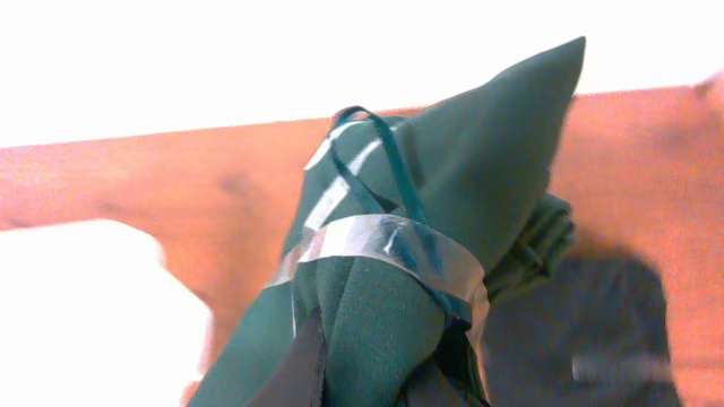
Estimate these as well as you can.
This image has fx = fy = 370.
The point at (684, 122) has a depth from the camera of 44 centimetres.
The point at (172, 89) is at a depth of 41 centimetres.
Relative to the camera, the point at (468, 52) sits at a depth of 39 centimetres.
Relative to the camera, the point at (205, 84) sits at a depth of 40 centimetres.
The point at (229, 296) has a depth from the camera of 37 centimetres.
